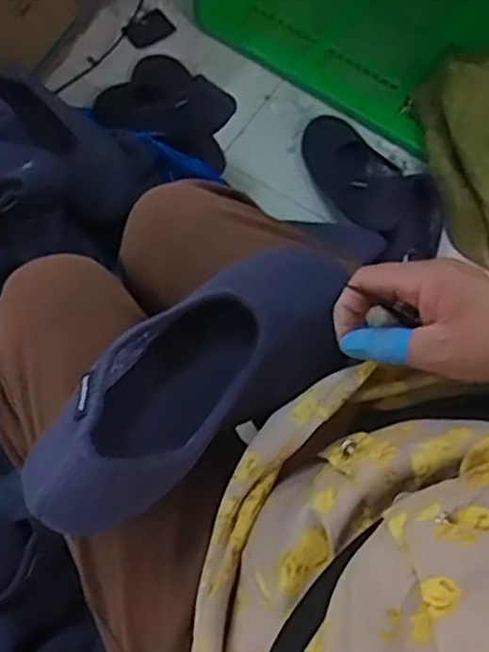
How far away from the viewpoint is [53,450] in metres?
0.382

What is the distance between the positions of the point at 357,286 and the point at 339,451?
99 millimetres

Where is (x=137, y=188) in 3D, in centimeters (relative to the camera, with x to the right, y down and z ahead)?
(-15.0, -18.9, 95.8)

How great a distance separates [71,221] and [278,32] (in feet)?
2.200

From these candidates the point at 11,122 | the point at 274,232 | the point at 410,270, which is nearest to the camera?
the point at 410,270

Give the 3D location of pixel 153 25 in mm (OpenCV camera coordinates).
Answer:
(-164, -530, 1256)

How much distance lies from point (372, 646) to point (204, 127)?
89.2cm

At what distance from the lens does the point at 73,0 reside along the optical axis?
116.4 cm

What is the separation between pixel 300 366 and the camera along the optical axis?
0.434 meters

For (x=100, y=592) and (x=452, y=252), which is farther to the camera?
(x=452, y=252)

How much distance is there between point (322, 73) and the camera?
1.286 metres

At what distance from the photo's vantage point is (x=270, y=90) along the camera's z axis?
1198 mm

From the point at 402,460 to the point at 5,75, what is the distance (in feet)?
2.397

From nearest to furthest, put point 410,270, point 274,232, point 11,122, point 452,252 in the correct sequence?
1. point 410,270
2. point 274,232
3. point 11,122
4. point 452,252

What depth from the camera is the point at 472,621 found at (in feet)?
0.693

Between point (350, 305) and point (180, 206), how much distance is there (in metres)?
0.181

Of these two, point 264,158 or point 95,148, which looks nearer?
point 95,148

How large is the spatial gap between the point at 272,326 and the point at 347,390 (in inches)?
2.43

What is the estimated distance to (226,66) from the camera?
122.5 centimetres

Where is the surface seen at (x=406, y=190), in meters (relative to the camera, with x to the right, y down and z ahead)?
(0.250, -0.207, 1.105)

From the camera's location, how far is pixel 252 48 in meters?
1.302

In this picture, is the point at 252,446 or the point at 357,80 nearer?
the point at 252,446

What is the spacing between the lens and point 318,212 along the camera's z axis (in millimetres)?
1113
